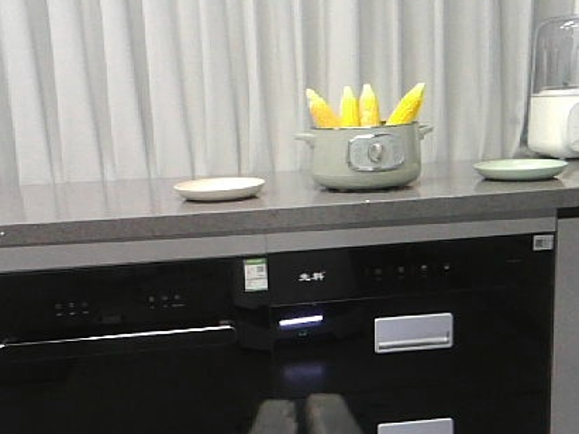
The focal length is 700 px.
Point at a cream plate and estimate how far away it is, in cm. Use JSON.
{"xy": [219, 188], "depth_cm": 151.5}
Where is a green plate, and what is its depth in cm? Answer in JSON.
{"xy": [520, 169], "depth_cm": 146.4}
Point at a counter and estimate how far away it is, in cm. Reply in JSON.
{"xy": [286, 214], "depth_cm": 132.5}
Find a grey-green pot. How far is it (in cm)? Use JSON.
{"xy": [359, 158], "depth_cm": 140.6}
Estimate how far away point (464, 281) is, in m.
1.407
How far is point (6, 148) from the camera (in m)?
1.878
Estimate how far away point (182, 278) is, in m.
1.340
